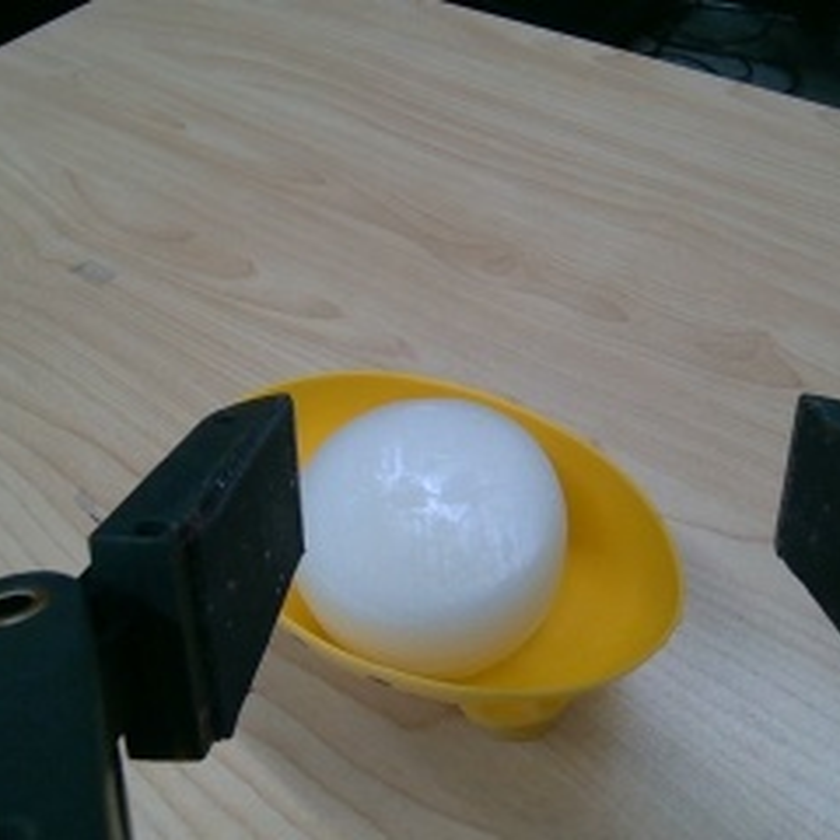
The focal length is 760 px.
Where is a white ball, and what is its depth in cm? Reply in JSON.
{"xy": [435, 509], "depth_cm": 16.9}
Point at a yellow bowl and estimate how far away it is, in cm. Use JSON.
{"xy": [610, 621], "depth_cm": 17.8}
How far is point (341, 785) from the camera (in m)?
0.20
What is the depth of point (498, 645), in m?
0.17
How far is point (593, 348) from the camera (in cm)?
28.2
